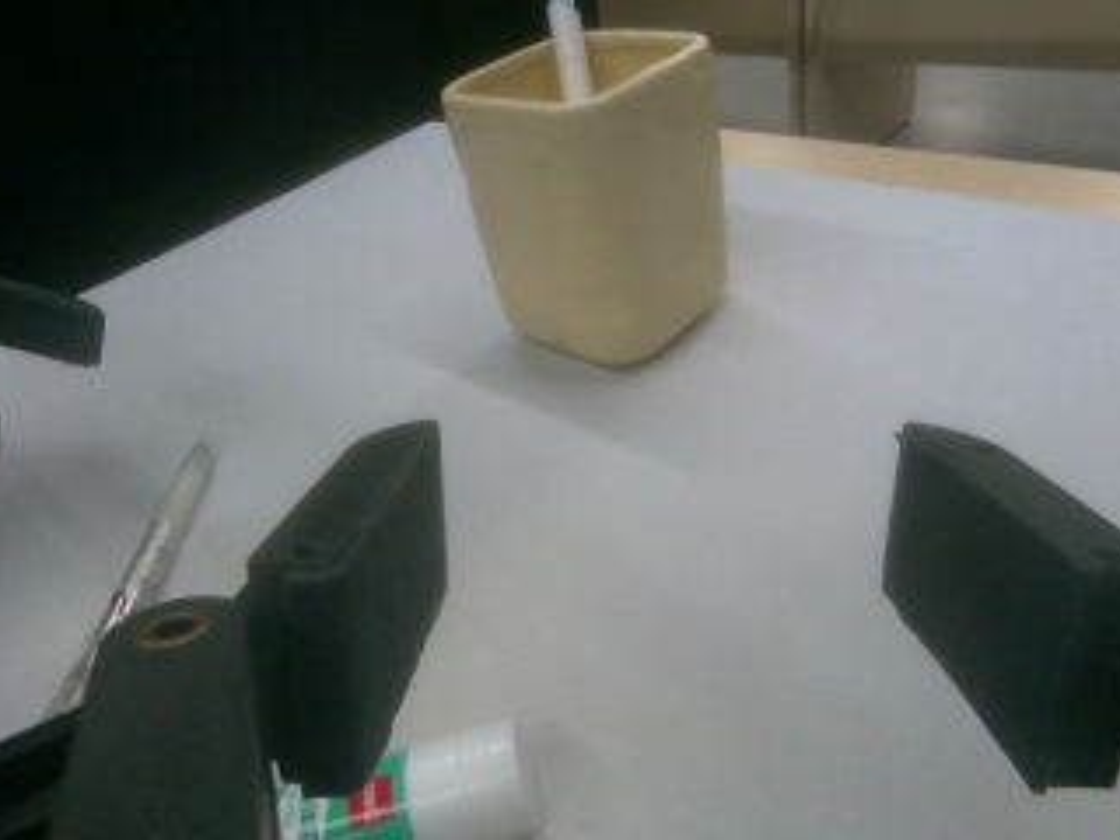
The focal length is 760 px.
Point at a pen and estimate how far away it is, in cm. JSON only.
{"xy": [159, 551], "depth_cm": 27.2}
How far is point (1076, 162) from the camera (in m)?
1.802
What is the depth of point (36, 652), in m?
0.253
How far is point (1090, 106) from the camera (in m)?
2.040
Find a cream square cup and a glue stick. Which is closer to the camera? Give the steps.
Cream square cup: at (589, 173), depth ≈ 26.0 cm
Glue stick: at (453, 789), depth ≈ 16.8 cm
Comparison: 16.8 < 26.0
Closer to the camera: glue stick
